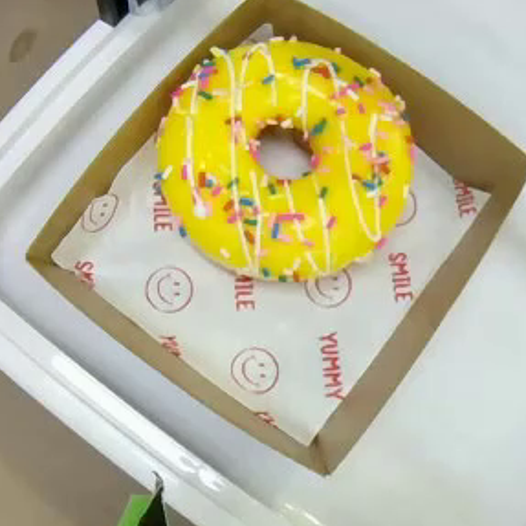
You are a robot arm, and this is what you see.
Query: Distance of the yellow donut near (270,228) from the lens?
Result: 0.22m.
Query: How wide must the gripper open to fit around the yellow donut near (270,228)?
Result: 0.09m.
